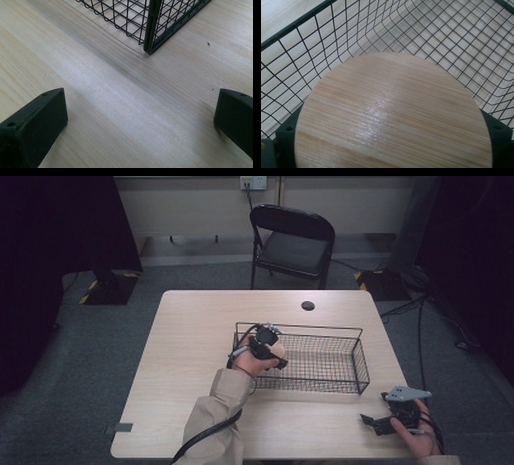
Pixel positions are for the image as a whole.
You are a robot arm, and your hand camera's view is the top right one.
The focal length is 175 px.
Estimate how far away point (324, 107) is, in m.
0.068
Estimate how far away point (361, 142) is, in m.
0.062
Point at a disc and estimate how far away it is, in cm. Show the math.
Position in the image: (390, 120)
Endpoints: (298, 122), (484, 122)
Apparent span = 484 - 298 = 186 px
Real span ≈ 7.1 cm
Distance from the camera = focal length * real span / apparent span = 175 * 7.1 / 186 = 6.7 cm
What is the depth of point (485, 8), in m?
0.224
